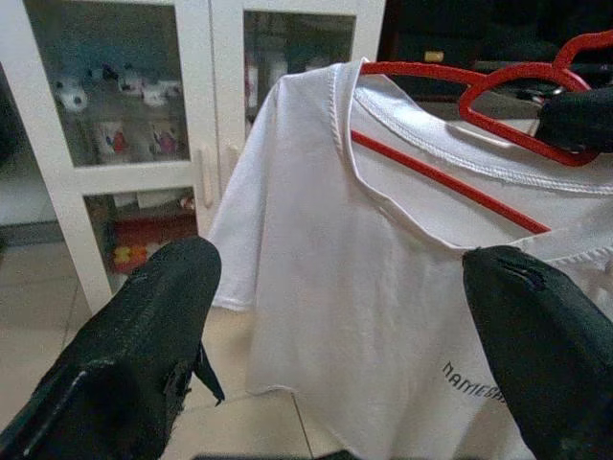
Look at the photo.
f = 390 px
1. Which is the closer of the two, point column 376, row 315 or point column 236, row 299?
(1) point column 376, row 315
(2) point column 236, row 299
1
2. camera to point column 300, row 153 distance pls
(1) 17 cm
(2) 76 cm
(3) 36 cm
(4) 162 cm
3
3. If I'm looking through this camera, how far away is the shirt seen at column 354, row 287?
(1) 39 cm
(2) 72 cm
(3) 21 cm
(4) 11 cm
1
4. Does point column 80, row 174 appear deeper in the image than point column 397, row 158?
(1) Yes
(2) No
1
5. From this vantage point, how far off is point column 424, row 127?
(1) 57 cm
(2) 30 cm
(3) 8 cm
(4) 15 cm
2
